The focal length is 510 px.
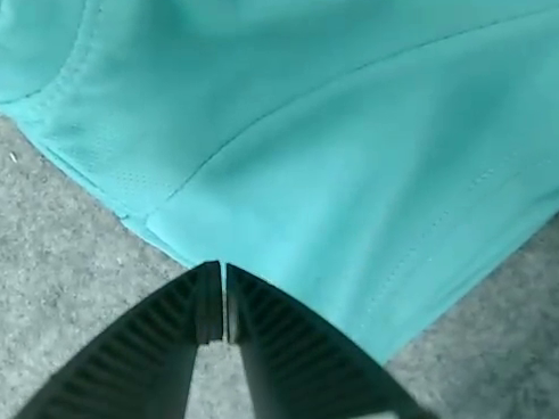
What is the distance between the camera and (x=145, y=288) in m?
0.164

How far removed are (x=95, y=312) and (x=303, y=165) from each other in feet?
0.272

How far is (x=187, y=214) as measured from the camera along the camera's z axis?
0.151m

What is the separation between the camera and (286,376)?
0.308 ft

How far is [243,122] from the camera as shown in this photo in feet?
0.486

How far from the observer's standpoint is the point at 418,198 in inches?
6.06

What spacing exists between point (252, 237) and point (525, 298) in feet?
0.281

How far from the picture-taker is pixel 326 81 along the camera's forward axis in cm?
14.7

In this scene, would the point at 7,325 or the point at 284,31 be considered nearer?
the point at 284,31

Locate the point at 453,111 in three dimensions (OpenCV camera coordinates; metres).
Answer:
(0.050, -0.028, 0.150)

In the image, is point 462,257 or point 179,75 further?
point 462,257

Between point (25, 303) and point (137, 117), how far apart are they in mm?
74

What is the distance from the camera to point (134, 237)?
0.158 metres

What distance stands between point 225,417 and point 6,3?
147 millimetres

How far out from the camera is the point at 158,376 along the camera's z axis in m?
0.093

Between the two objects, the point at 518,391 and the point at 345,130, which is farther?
the point at 518,391

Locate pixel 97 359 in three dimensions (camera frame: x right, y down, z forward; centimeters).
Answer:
(-3.3, 2.7, 9.4)

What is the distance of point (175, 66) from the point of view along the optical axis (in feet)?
0.459

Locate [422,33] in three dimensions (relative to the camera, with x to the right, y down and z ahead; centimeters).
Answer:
(4.0, -4.9, 14.5)

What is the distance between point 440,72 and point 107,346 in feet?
0.370

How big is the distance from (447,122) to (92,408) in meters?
0.118
